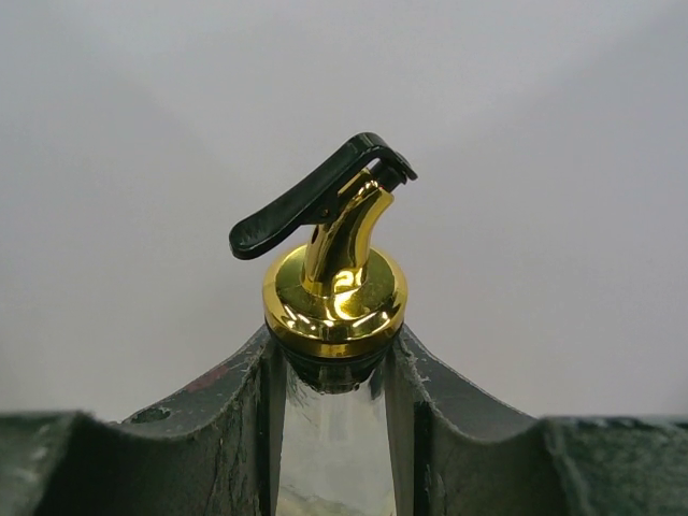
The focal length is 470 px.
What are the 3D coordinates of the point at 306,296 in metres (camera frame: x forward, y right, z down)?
(0.103, -0.008, 0.008)

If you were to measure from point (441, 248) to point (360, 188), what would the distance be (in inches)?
17.04

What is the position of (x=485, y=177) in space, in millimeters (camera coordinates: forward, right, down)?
(473, 145, -82)

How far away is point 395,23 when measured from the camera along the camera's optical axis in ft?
1.39

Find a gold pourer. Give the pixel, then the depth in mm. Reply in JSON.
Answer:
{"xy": [335, 288], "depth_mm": 100}

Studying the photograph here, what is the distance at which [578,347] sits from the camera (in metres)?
0.55

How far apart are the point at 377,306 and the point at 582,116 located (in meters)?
0.44

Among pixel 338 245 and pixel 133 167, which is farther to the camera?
pixel 133 167

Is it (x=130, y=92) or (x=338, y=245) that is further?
(x=130, y=92)

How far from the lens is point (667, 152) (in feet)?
1.50

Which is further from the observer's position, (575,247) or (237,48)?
(575,247)

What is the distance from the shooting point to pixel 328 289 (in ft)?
0.33

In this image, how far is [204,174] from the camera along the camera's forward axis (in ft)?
1.58

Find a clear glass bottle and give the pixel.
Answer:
[337,425]

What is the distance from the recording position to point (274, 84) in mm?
445

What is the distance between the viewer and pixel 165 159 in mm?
475

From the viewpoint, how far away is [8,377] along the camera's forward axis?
599mm

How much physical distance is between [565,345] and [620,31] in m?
0.34

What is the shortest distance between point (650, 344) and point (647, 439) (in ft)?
2.05
